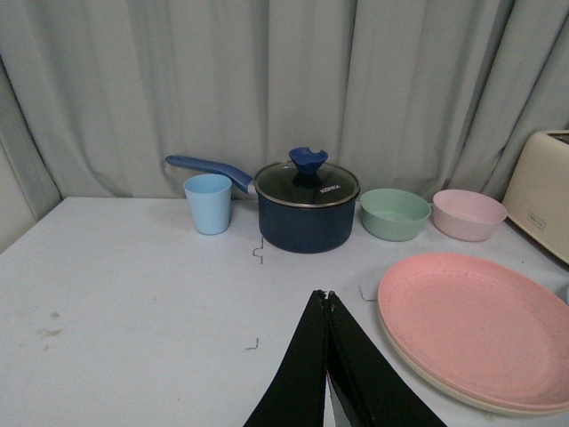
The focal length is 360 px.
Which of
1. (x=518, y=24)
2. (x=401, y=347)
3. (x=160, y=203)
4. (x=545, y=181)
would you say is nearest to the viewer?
(x=401, y=347)

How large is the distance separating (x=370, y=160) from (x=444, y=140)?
0.131 meters

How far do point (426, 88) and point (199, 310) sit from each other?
485mm

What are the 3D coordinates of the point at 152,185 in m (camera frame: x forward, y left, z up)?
(0.671, 0.250, 0.063)

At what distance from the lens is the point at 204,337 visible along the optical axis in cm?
41.5

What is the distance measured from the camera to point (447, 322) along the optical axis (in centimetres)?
42.3

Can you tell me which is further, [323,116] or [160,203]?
[160,203]

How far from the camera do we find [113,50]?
51.6 centimetres

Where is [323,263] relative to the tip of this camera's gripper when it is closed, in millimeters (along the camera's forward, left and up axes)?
(437, -50, -47)

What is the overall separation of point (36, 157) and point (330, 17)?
54.5 centimetres

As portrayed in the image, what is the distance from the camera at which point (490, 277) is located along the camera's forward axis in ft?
1.568

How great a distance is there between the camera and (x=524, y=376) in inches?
14.14

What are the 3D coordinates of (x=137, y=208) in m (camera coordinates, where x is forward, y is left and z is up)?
(0.672, 0.279, 0.019)

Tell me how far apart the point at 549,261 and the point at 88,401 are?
0.651 metres

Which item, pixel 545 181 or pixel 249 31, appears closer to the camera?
pixel 249 31

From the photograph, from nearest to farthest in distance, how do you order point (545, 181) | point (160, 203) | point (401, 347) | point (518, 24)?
point (401, 347), point (518, 24), point (545, 181), point (160, 203)

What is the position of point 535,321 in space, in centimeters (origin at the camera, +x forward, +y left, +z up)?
(42.2, -30.2, -12.4)

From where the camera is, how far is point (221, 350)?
39.8 cm

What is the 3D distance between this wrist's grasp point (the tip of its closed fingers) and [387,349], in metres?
0.338

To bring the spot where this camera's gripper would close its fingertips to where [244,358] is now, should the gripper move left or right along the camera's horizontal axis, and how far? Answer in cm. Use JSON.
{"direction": "left", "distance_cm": 5.2}

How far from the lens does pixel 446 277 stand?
488 millimetres

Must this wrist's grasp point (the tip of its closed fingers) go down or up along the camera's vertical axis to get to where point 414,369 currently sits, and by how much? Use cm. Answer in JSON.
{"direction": "down", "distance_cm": 13.1}

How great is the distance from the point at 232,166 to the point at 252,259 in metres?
0.174

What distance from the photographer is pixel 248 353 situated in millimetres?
395

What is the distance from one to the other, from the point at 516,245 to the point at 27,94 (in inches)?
32.87

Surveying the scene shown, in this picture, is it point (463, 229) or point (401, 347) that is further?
point (463, 229)

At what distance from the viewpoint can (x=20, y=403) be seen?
1.130 ft
